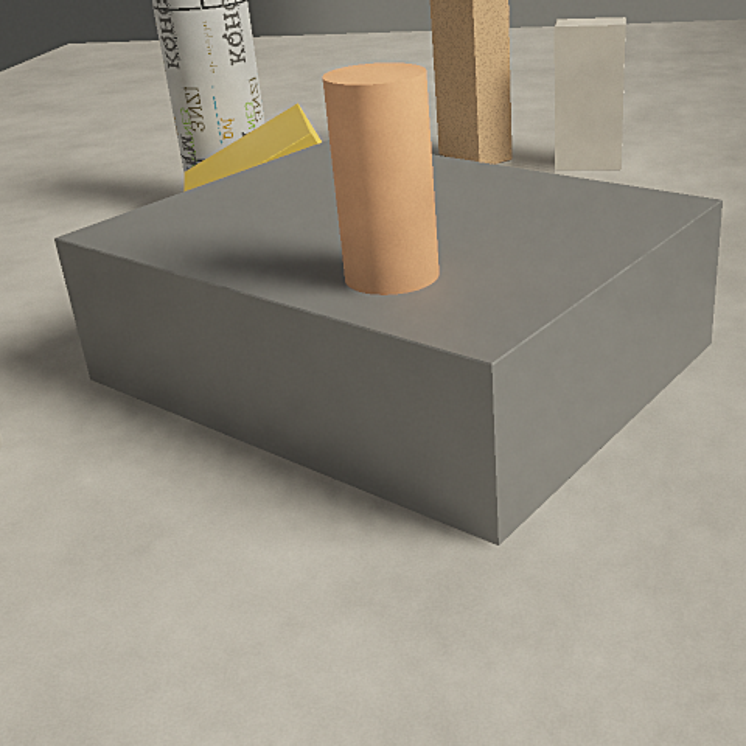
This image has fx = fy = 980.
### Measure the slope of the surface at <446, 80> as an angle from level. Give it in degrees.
90 degrees.

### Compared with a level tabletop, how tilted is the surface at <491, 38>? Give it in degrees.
90 degrees.

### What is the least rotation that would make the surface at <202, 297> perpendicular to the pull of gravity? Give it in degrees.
90 degrees.

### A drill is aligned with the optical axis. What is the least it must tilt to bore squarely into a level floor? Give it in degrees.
62 degrees.

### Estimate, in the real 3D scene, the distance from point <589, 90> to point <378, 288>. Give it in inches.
14.1 inches.

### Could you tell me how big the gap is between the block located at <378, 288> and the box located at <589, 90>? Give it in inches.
7.4 inches.

